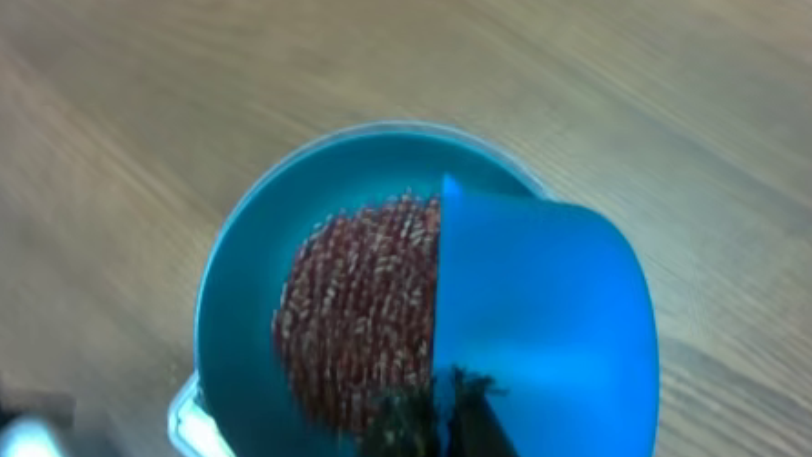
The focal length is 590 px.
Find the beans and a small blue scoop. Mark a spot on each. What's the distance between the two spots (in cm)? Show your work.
Beans: pixel (357, 310), depth ≈ 29.0 cm
Small blue scoop: pixel (556, 335), depth ≈ 9.9 cm
Gap across the image ≈ 7.1 cm
Depth gap = 29.0 - 9.9 = 19.1 cm
Straight-line distance = sqrt(gap across the image^2 + depth gap^2) = sqrt(7.1^2 + 19.1^2) = 20.4 cm
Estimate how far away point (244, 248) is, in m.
0.266
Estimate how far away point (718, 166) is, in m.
0.355
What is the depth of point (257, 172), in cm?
36.6
